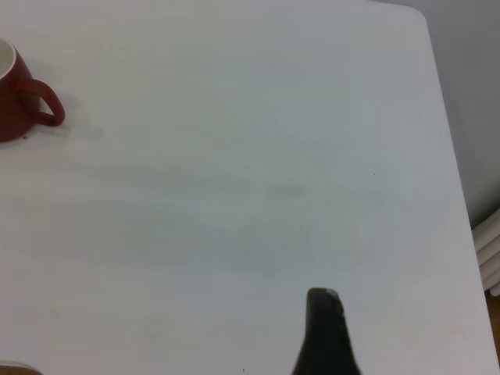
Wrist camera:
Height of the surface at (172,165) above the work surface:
0.0 in
